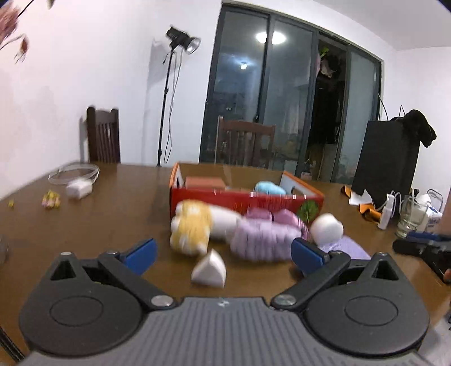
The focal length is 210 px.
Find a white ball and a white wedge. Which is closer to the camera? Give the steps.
White ball: pixel (328, 228), depth: about 33.9 cm
White wedge: pixel (210, 270), depth: about 24.2 cm
Comparison: 24.2 < 33.9
Closer to the camera: white wedge
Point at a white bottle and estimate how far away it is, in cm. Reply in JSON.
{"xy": [388, 214], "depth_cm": 44.3}
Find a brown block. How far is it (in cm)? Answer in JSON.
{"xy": [204, 183], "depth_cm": 54.0}
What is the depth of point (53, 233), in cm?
27.4
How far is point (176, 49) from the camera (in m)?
1.65
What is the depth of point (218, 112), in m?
2.12
